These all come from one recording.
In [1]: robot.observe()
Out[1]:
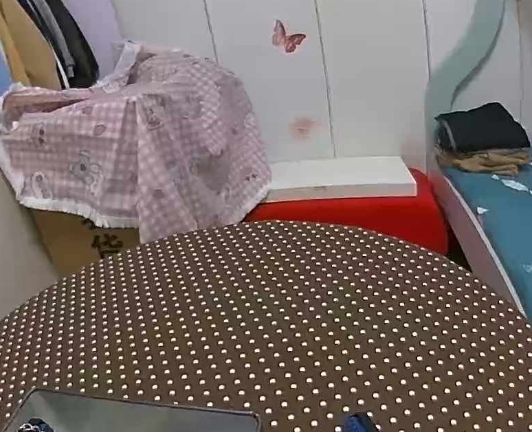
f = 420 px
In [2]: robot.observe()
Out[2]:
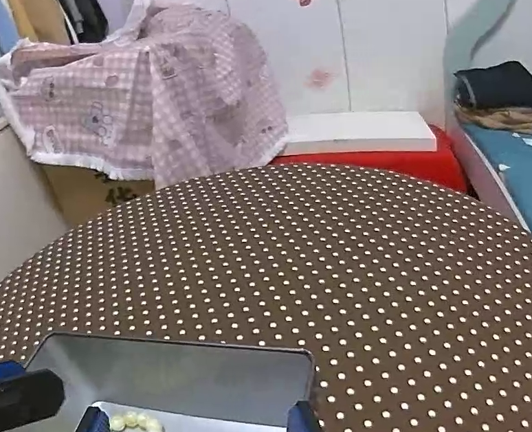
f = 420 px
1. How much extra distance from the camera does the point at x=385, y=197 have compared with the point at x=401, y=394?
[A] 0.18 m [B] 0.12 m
[A] 0.18 m
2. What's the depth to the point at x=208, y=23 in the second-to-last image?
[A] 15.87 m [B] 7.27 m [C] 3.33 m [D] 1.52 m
[D] 1.52 m
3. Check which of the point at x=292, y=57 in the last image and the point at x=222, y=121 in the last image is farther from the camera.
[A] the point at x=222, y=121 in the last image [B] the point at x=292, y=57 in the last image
[B] the point at x=292, y=57 in the last image
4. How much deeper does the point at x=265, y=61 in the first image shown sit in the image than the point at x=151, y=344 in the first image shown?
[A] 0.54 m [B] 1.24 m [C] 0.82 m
[B] 1.24 m
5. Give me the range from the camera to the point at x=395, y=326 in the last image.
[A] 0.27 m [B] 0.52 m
[A] 0.27 m
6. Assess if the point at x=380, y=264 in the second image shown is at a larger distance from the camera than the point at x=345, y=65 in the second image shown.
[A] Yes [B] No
[B] No
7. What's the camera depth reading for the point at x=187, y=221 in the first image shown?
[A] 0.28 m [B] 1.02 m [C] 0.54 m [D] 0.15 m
[B] 1.02 m
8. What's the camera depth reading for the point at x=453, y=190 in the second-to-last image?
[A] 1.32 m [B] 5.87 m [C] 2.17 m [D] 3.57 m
[A] 1.32 m
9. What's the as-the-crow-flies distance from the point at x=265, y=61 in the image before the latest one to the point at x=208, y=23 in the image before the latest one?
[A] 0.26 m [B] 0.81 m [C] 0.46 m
[A] 0.26 m
